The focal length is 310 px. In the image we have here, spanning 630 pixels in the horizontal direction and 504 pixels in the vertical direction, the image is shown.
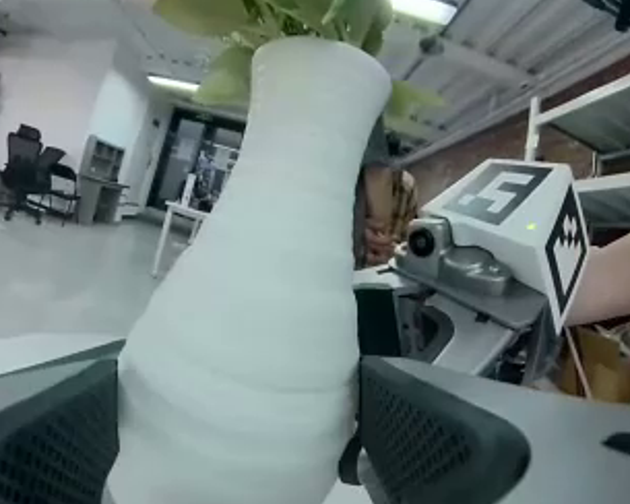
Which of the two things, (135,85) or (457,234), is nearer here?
(457,234)

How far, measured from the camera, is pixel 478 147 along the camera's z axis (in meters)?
3.552

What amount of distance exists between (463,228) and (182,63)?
209.52 inches

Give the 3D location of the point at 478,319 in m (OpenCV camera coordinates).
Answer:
(0.079, 0.033, 0.149)

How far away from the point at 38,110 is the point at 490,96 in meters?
6.130

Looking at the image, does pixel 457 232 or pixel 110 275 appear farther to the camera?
pixel 110 275

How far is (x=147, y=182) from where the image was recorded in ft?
14.625

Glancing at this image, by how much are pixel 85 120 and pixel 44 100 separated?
0.867 metres

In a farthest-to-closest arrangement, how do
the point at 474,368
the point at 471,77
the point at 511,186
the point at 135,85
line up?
the point at 135,85
the point at 471,77
the point at 511,186
the point at 474,368

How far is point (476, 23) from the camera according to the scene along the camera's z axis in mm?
2191

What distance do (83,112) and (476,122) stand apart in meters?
5.162

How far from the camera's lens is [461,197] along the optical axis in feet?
0.640

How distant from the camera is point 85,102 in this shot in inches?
130.85

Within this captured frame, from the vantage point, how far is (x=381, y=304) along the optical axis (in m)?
0.206

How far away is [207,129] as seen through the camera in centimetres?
445.8

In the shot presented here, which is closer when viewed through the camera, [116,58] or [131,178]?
[116,58]

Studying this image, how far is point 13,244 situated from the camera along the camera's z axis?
1962mm

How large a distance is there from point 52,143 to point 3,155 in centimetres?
99.6

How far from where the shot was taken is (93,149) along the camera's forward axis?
11.888 ft

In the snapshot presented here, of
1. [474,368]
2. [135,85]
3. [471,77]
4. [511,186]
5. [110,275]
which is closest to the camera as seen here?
[474,368]

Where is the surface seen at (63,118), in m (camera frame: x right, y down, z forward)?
(-3.560, -1.874, 3.274)

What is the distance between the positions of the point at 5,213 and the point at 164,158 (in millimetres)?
2530

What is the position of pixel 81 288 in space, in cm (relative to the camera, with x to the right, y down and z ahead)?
(-170.9, 32.2, 192.4)
